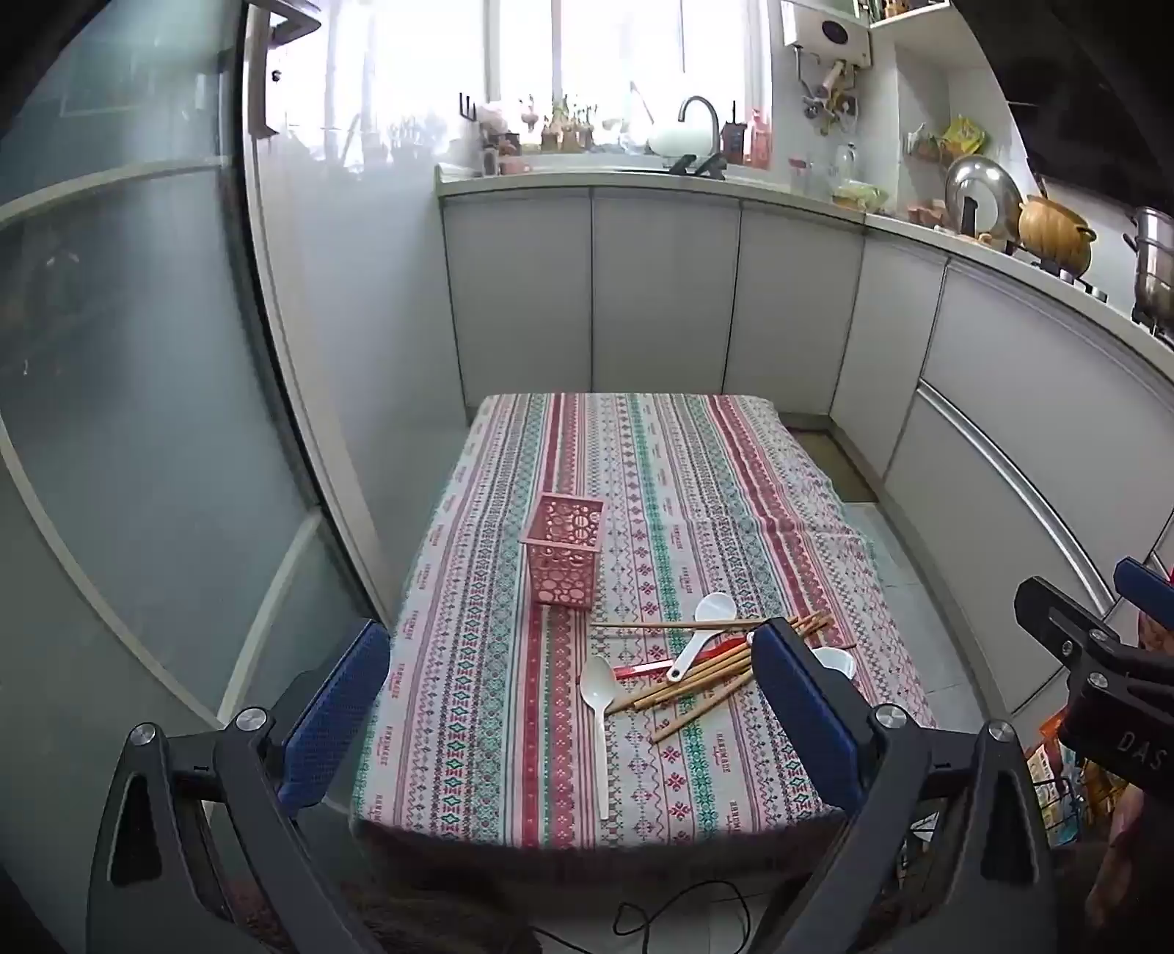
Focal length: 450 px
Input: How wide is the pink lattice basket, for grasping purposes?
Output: 73 millimetres.
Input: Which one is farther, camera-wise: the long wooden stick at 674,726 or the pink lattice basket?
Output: The pink lattice basket.
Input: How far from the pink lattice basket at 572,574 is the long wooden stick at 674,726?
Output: 185 millimetres.
